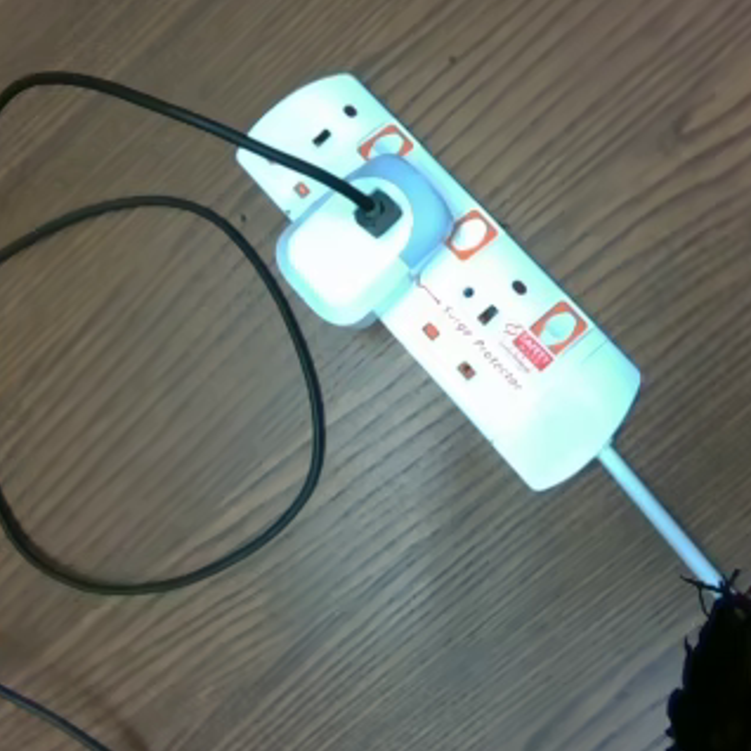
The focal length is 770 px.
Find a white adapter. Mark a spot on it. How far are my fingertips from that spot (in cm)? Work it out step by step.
Where the fingertips would meet: pixel (329, 632), depth: about 9.5 cm
White adapter: pixel (423, 270), depth: about 32.9 cm
Forward = object depth - fingertip depth = 32.9 - 9.5 = 23.4 cm
Right of the fingertips: about 4.0 cm
Down from the fingertips: about -6.9 cm
Straight-line distance = sqrt(forward^2 + right^2 + down^2) = sqrt(23.4^2 + 4.0^2 + (-6.9)^2) = 24.7 cm
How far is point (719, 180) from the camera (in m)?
0.329
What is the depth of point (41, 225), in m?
0.400
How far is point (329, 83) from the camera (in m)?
0.347
